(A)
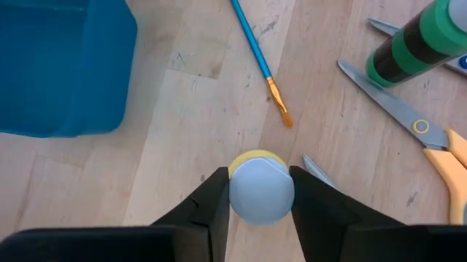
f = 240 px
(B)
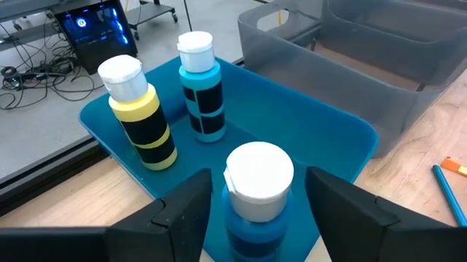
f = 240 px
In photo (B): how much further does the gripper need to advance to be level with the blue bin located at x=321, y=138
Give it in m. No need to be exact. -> The approach depth from the fingertips to the blue bin located at x=321, y=138 is about 0.08m.
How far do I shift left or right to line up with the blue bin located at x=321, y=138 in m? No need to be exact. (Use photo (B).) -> Laterally, the blue bin located at x=321, y=138 lies away from the gripper tips by 0.06m right.
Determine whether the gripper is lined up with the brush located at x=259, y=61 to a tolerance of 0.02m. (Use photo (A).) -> nope
